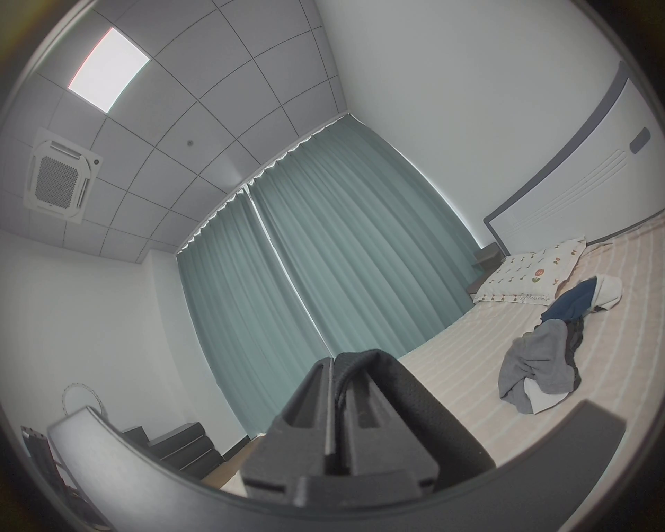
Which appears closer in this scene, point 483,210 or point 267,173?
point 483,210

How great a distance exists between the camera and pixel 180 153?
4.225 ft

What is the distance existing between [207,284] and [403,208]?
2.491 m

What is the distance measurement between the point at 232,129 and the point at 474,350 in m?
2.560

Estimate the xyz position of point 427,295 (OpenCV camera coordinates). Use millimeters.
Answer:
(829, 257, 1435)

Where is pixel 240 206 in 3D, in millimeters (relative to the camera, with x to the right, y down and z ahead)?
(-1169, -761, 2090)

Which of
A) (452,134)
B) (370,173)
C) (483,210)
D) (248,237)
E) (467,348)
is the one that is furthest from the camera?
(248,237)

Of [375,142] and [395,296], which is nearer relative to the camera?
[395,296]

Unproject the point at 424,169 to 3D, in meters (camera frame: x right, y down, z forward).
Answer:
(0.894, -0.931, 1.491)

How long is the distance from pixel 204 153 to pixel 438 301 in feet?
8.969

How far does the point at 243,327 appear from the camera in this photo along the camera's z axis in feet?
6.031

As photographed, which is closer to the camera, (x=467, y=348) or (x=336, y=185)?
(x=467, y=348)

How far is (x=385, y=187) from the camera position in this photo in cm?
166.3

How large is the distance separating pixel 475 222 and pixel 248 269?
2.307 m

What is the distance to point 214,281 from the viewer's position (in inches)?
80.03

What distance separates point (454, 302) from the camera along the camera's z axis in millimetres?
1369

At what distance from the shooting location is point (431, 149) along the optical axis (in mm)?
1201

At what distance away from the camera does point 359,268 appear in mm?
1613

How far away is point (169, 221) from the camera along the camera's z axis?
182.4 centimetres

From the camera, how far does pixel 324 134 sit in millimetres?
1951

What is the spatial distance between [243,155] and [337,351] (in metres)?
2.342

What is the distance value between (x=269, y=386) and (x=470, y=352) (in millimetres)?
1904

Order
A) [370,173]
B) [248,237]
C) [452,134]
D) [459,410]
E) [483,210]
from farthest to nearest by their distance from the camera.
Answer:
[248,237], [370,173], [483,210], [452,134], [459,410]
